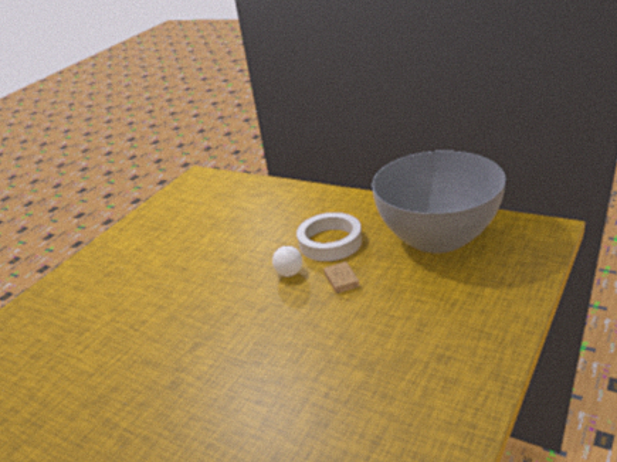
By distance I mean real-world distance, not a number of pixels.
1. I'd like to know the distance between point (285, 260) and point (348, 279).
9.4 centimetres
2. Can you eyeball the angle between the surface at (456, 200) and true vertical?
37°
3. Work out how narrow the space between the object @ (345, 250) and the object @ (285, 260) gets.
2.3 centimetres
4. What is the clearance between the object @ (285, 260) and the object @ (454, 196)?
12.9 centimetres
